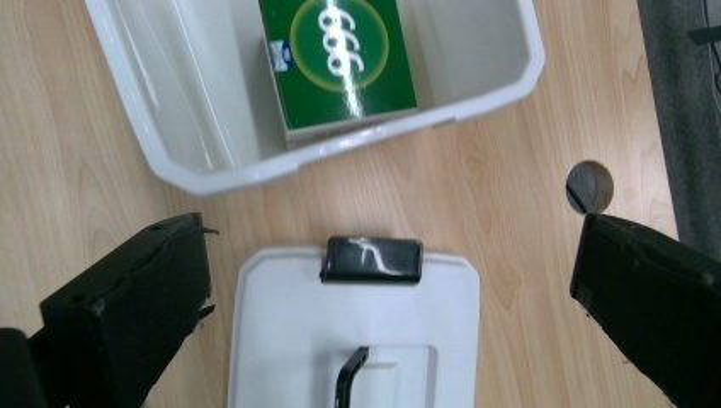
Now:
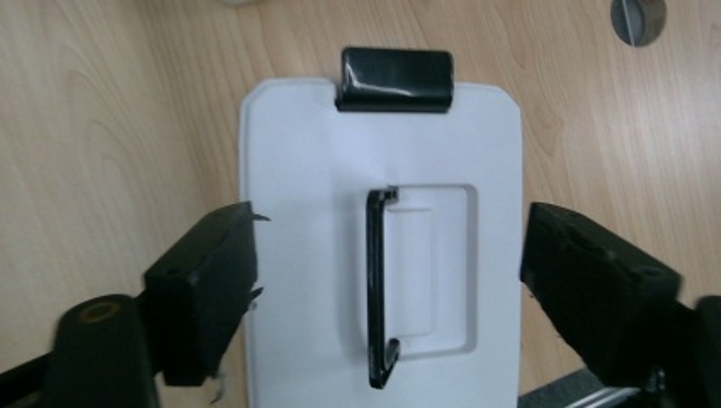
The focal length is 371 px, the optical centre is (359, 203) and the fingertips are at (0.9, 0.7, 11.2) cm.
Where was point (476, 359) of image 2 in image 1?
out of view
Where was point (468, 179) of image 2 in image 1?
[430, 341]
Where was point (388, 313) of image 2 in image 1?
out of view
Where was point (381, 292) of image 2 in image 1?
out of view
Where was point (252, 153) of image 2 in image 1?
[245, 316]
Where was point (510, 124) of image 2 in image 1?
[470, 295]
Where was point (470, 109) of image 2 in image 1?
[436, 282]
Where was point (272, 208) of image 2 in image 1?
[257, 363]
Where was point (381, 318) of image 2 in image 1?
out of view
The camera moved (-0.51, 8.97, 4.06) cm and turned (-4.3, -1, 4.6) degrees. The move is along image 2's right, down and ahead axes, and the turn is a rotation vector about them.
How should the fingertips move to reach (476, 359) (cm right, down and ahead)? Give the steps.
Same point in image 1: out of view, so can't triangulate
Depth ≈ 23.9 cm
Right of the camera = (x - centre x) * depth / focal length = (476 - 359) * 23.9 / 371 = 7.5 cm
Down from the camera = (y - centre y) * depth / focal length = (359 - 203) * 23.9 / 371 = 10.0 cm
Offset = (right, down, depth) - fingertips = (7.5, 10.0, 23.9) - (0.9, 0.7, 11.2) = (6.6, 9.3, 12.7) cm
Would the fingertips close on that exact spot? no
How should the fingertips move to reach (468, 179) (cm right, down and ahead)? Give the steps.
Same point in image 1: (430, 341)
Lens distortion: small
With the camera's turn undone = (430, 341) rotated by (4.3, 1, -4.6) degrees = (444, 304)
Shift in y = 304 - 179 = 125 px
Pixels from centre = 304 - 203 = 101 px
Depth = (focal length * move down - pixels from centre * move ahead) / shift = (371 * 8.97 - 101 * 4.06) / 125 = (3327.87 - 410.06) / 125 = 2917.81 / 125 = 23.3 cm
Right of the camera = (x - centre x) * depth / focal length = (468 - 359) * 23.3 / 371 = 6.8 cm
Down from the camera = (y - centre y) * depth / focal length = (179 - 203) * 23.3 / 371 = -1.5 cm
Offset = (right, down, depth) - fingertips = (6.8, -1.5, 23.3) - (0.9, 0.7, 11.2) = (5.9, -2.2, 12.1) cm
Would the fingertips close on that exact spot? no
